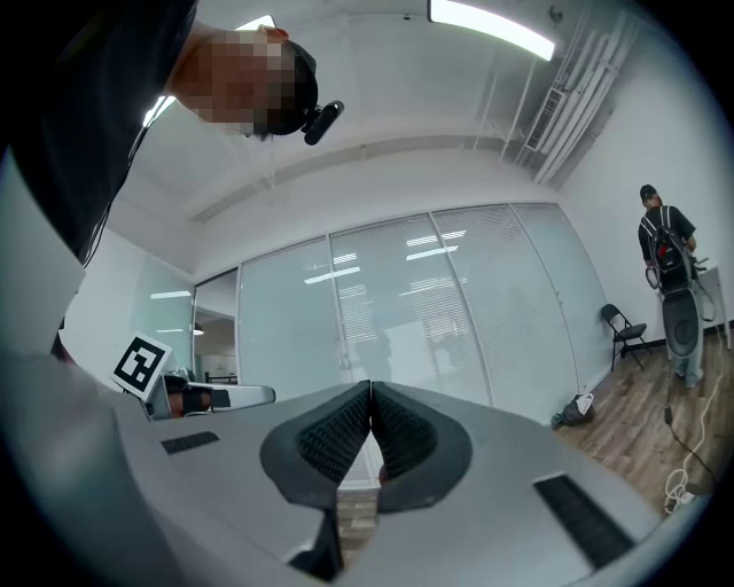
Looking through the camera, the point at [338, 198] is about 1753 millimetres away.
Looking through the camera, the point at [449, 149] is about 1872 millimetres away.
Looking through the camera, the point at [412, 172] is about 1771 millimetres away.
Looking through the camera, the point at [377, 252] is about 1527 millimetres away.
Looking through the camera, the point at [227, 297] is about 1635 millimetres away.
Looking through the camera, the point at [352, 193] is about 1756 millimetres away.
